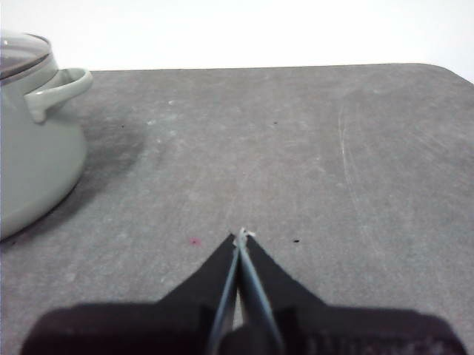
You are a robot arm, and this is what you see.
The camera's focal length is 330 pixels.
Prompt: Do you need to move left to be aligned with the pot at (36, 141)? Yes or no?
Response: yes

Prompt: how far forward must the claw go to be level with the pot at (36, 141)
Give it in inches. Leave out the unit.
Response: 6.1

